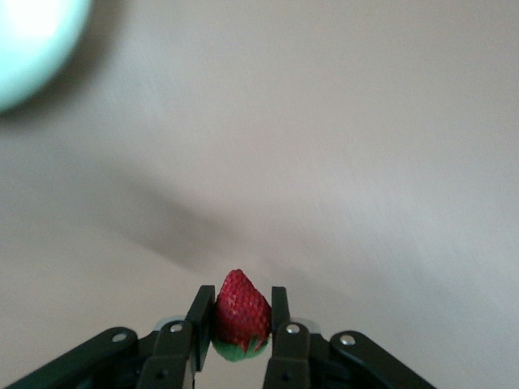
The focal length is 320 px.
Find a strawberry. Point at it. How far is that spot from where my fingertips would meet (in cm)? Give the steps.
Where the fingertips would meet: pixel (242, 316), depth: about 16.4 cm
Strawberry: pixel (242, 309), depth: about 13.3 cm
Forward = object depth - fingertip depth = 13.3 - 16.4 = -3.1 cm
Right of the fingertips: about 0.2 cm
Down from the fingertips: about -1.5 cm
Total distance = sqrt(forward^2 + right^2 + down^2) = sqrt((-3.1)^2 + 0.2^2 + (-1.5)^2) = 3.4 cm
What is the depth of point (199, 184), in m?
0.217
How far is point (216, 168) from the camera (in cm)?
21.6
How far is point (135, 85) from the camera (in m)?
0.208
